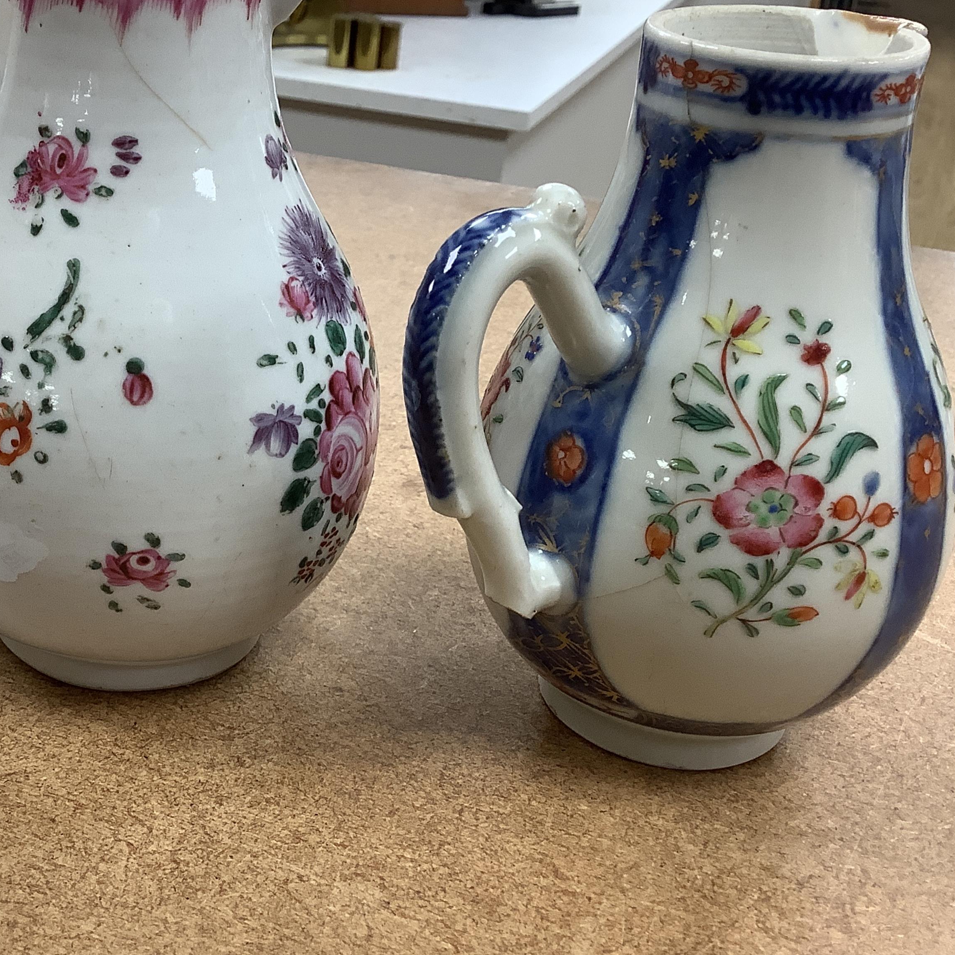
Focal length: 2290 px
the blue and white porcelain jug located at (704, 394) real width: 8.1cm
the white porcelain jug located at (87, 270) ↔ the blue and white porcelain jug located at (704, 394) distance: 9.3cm
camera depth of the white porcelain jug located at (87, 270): 34.3cm
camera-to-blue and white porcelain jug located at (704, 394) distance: 33.2cm
